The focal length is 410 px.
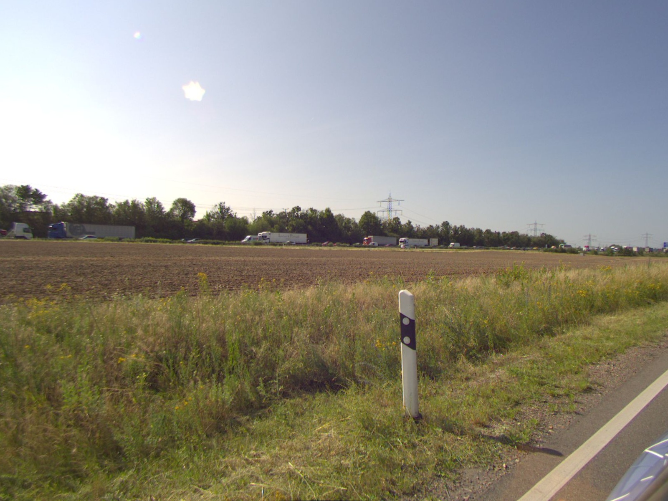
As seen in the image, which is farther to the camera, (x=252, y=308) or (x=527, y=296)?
(x=527, y=296)

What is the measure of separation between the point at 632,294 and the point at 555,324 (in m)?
6.40

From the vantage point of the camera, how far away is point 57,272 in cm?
1251

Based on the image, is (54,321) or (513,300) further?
(513,300)

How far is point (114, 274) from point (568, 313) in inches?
483

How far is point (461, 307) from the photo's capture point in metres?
7.81

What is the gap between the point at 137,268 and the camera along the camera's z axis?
14719 mm

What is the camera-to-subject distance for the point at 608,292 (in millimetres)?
11692

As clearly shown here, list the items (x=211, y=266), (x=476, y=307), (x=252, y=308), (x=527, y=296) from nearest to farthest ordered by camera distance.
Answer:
(x=252, y=308), (x=476, y=307), (x=527, y=296), (x=211, y=266)

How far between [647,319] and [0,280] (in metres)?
15.0

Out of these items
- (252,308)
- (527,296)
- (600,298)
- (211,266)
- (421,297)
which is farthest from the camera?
(211,266)

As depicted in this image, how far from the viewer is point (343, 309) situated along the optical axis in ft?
23.5

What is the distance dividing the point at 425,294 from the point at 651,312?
20.8ft

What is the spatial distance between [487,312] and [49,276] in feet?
37.1

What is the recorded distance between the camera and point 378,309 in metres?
6.95

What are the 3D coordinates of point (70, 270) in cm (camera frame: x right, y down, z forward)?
(-846, 62, 1314)

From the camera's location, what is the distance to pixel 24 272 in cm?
1193

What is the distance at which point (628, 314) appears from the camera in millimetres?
9872

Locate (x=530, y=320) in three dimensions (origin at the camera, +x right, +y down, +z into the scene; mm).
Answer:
(3812, 1301, 8151)

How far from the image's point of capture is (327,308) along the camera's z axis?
6.62 meters

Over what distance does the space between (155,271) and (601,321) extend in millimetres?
12749

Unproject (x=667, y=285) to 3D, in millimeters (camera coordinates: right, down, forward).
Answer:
(12864, 1298, 16283)

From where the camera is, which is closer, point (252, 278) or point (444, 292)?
point (444, 292)
